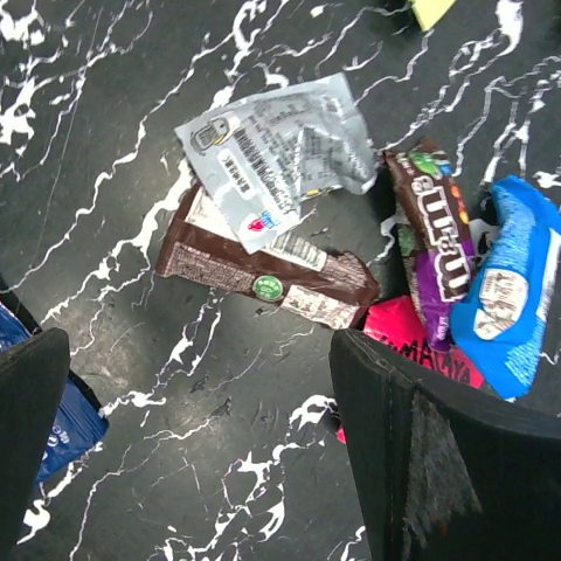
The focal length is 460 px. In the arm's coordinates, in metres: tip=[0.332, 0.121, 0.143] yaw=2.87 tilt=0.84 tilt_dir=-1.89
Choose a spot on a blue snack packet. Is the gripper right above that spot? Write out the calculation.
Blue snack packet: at (498, 324)
Where the gripper would land: (193, 304)
Error right in the picture ~ 0.155 m
Error up in the picture ~ -0.006 m
Picture right, in the arm's axes = (cos(yaw), sin(yaw)) = (cos(2.87), sin(2.87)) = (-0.963, 0.268)
Picture up, in the arm's axes = (-sin(yaw), cos(yaw)) = (-0.268, -0.963)
Move = error right * picture right + error up * picture up = 0.155 * (-0.963, 0.268) + (-0.006) * (-0.268, -0.963) = (-0.148, 0.047) m
Target = tip + move = (0.332, 0.121) + (-0.148, 0.047) = (0.184, 0.168) m
Length of the move = sqrt((-0.148)**2 + 0.047**2) = 0.155 m
Lined up (within 0.02 m)? 0.155 >= 0.02, so no
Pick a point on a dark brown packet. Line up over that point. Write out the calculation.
Dark brown packet: at (334, 295)
Where the gripper would land: (193, 304)
Error right in the picture ~ 0.076 m
Error up in the picture ~ 0.008 m
Picture right, in the arm's axes = (cos(yaw), sin(yaw)) = (cos(2.87), sin(2.87)) = (-0.963, 0.268)
Picture up, in the arm's axes = (-sin(yaw), cos(yaw)) = (-0.268, -0.963)
Move = error right * picture right + error up * picture up = 0.076 * (-0.963, 0.268) + 0.008 * (-0.268, -0.963) = (-0.075, 0.013) m
Target = tip + move = (0.332, 0.121) + (-0.075, 0.013) = (0.257, 0.134) m
Length of the move = sqrt((-0.075)**2 + 0.013**2) = 0.076 m
Lined up to begin with (within 0.02 m)? 0.076 >= 0.02, so no
